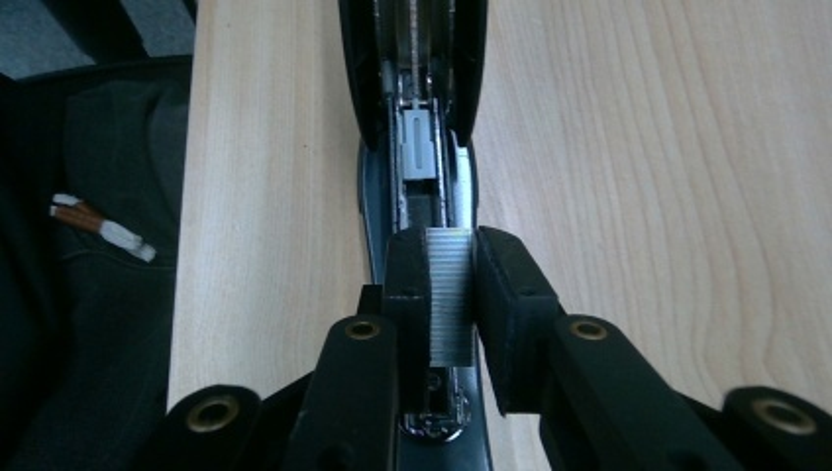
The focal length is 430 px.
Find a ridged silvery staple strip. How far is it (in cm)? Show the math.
Pixel: (448, 240)
Opposite edges: (449, 228), (451, 365)
Size in pixels = sqrt((451 - 449)^2 + (365 - 228)^2) = 137 px
Real size ≈ 3.4 cm
Depth = focal length * real size / size in pixels = 430 * 3.4 / 137 = 10.7 cm
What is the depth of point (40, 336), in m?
0.23
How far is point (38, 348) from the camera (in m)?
0.23
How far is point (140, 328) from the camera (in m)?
0.26
